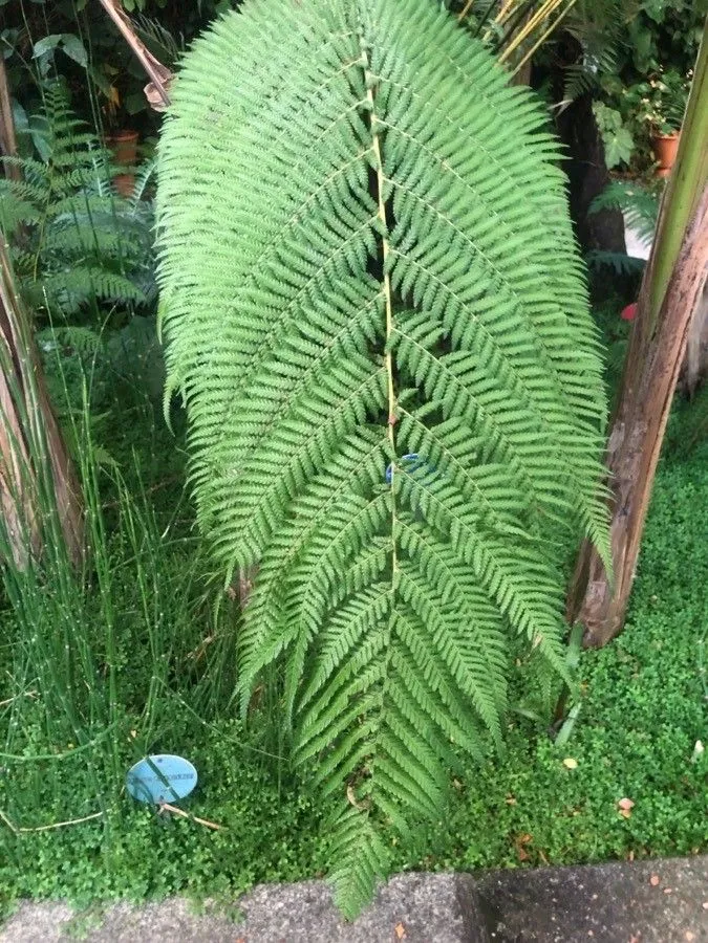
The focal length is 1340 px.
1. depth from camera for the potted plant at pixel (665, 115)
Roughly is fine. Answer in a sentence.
The distance between the camera and the potted plant at pixel (665, 115) comes out to 12 ft.
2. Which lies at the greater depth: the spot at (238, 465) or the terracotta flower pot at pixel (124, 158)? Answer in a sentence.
Looking at the spot at (238, 465) and the terracotta flower pot at pixel (124, 158), the one further back is the terracotta flower pot at pixel (124, 158).
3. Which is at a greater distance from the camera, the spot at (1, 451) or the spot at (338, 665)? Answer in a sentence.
Of the spot at (1, 451) and the spot at (338, 665), the one sitting further away is the spot at (1, 451).
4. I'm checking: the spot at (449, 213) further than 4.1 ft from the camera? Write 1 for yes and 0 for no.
1
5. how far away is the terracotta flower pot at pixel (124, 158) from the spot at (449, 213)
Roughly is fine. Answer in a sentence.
The direct distance between the spot at (449, 213) and the terracotta flower pot at pixel (124, 158) works out to 7 ft.
